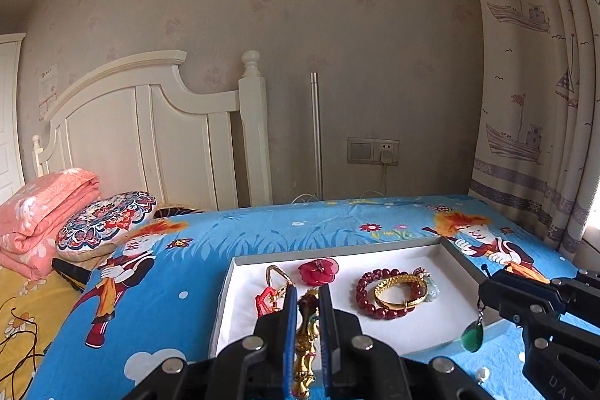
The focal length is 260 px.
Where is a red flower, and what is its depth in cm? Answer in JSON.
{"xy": [319, 272], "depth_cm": 29.6}
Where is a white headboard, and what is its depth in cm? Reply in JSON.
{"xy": [129, 123], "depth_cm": 78.8}
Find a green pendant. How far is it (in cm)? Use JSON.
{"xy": [472, 337], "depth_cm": 15.5}
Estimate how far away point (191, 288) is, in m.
0.30
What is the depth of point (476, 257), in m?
0.34
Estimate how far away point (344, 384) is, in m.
0.06
